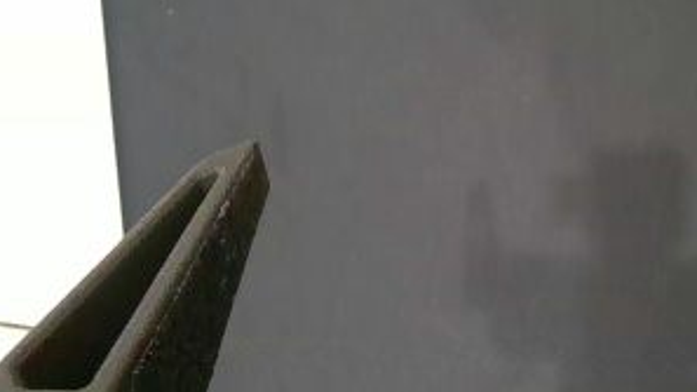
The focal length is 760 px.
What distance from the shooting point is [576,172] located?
0.33 meters

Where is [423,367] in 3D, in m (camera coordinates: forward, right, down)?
(0.367, 0.037, 0.083)

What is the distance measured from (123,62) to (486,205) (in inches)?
7.71

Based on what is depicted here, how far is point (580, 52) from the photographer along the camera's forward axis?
328 millimetres

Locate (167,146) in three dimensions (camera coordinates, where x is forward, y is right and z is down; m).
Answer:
(0.402, -0.087, -0.025)

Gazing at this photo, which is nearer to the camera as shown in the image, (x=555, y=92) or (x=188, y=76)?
(x=555, y=92)

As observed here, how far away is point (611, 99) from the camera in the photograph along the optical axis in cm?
32.5

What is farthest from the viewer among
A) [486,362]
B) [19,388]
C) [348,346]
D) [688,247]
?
[348,346]

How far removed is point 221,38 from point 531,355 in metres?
0.21

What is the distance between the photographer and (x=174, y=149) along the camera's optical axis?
1.316 ft

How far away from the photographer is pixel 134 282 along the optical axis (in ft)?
0.33

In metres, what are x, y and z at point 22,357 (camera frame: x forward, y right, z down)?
(0.087, -0.033, 0.017)

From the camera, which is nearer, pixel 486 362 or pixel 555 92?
pixel 555 92

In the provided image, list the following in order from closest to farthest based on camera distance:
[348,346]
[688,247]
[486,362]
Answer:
[688,247]
[486,362]
[348,346]

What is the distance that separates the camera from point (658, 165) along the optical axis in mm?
320

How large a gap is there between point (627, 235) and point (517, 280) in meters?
0.06

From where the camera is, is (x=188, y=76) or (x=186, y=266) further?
(x=188, y=76)

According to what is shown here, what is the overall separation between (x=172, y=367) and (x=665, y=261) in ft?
0.92

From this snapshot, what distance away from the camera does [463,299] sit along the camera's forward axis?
0.36 m

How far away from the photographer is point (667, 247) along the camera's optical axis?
12.67 inches

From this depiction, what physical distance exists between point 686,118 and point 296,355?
0.22 m

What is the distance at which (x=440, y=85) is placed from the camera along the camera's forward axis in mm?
352

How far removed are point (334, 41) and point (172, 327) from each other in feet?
0.94
